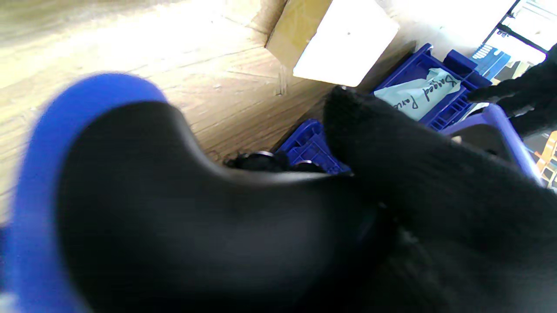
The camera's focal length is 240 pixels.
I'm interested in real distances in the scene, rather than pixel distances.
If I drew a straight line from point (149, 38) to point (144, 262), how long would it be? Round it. 15 cm
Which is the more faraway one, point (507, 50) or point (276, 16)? point (507, 50)
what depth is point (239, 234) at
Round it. 5 cm
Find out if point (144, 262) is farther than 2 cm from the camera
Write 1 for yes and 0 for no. 1
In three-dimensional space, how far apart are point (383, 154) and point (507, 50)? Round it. 136 cm
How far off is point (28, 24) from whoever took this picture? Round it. 11 cm
